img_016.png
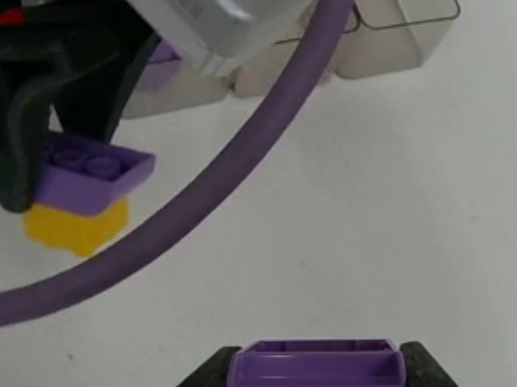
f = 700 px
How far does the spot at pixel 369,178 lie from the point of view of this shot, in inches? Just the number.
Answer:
18.8
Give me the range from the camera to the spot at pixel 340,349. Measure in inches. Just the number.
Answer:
5.5
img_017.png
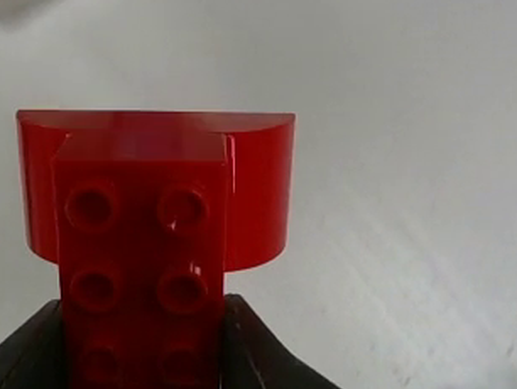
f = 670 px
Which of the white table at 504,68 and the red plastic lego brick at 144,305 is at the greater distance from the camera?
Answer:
white table
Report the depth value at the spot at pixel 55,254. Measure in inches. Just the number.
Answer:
5.6
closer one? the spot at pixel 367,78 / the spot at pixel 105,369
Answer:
spot at pixel 105,369
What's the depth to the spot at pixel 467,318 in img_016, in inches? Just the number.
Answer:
17.6
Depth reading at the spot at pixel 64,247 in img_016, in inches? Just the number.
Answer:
12.1
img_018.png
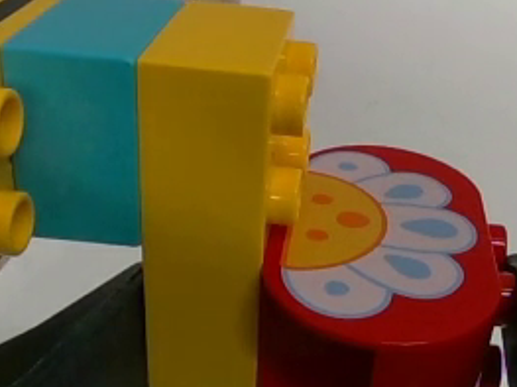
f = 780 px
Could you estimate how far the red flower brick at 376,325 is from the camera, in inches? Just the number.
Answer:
4.5
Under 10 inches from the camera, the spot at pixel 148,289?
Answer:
yes
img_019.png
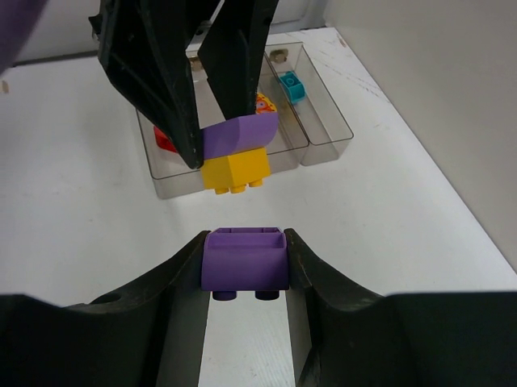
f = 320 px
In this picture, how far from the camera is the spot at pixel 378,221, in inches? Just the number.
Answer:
19.9
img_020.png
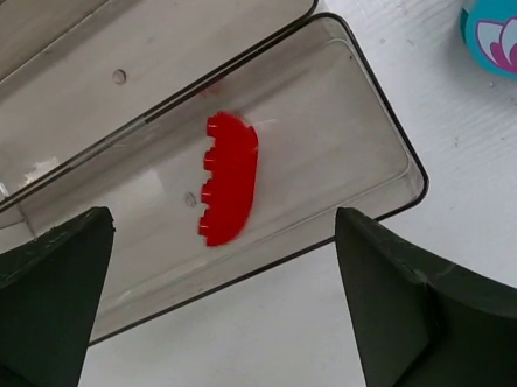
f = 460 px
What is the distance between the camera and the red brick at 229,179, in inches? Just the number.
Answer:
8.7
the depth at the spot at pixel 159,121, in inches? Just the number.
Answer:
9.7
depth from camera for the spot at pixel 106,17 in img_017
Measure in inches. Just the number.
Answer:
13.4
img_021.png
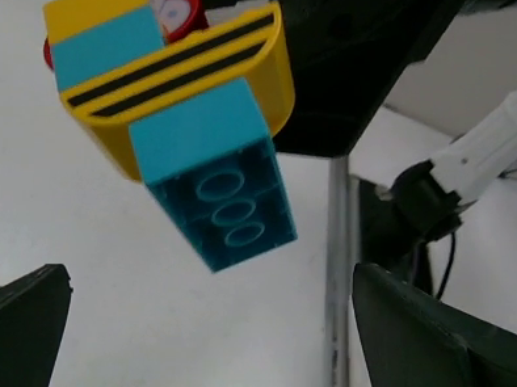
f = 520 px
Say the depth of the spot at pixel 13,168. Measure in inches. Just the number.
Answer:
20.9
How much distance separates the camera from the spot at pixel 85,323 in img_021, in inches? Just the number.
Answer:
18.4
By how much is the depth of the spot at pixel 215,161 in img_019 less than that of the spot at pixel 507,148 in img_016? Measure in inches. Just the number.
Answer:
12.4
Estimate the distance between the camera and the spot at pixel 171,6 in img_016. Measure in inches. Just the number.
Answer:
7.4
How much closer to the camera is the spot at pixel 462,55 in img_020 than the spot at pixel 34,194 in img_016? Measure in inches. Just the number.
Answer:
3.3
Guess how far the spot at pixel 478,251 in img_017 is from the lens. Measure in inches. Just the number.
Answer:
13.3
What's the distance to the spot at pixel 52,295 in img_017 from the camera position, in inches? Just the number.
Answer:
12.8
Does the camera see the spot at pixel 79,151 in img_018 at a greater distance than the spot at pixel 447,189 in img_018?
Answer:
no
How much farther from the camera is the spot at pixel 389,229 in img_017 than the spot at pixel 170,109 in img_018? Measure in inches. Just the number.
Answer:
8.7
